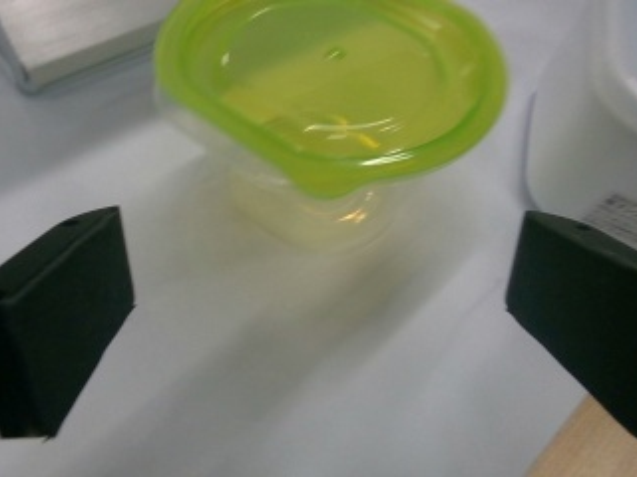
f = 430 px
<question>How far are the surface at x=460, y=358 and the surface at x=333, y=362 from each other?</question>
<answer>Approx. 4.4 cm</answer>
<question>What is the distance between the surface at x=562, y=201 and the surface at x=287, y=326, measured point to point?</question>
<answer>Approx. 12.2 cm</answer>
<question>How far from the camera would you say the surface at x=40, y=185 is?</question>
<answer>Approx. 16.4 cm</answer>
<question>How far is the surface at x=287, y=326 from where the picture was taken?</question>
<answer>Approx. 14.7 cm</answer>
